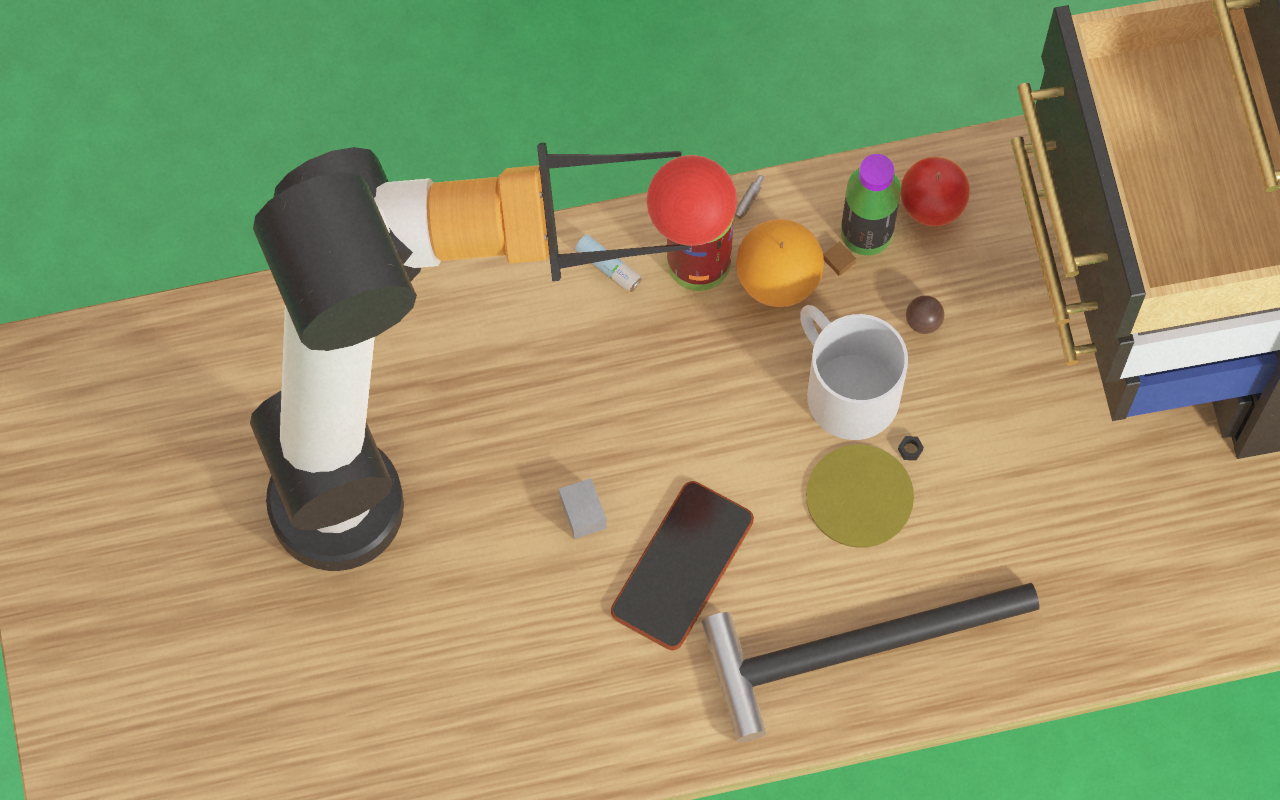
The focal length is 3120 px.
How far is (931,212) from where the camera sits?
2.806 metres

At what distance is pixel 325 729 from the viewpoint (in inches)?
105.70

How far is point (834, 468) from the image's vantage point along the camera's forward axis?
2.762 m

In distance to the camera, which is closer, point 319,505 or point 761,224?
point 319,505

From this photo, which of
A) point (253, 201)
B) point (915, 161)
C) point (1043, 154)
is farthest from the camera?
point (253, 201)

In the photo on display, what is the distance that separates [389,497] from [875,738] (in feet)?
1.544

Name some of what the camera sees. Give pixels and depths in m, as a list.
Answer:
- coaster (860, 496): 2.753 m
- hammer (841, 648): 2.683 m

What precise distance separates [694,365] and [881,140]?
3.243ft

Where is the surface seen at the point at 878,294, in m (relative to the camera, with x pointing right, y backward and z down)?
(0.216, -2.825, -0.096)

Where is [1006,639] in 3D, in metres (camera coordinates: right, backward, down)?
(0.319, -2.711, 0.208)

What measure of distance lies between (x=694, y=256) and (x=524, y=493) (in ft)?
0.846

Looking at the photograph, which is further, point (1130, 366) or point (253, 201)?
point (253, 201)

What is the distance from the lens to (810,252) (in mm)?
2769

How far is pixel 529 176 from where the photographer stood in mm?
2440

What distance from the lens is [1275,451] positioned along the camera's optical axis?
276.9 cm

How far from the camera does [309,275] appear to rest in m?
2.238

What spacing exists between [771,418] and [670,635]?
223 millimetres

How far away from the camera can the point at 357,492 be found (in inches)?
102.09
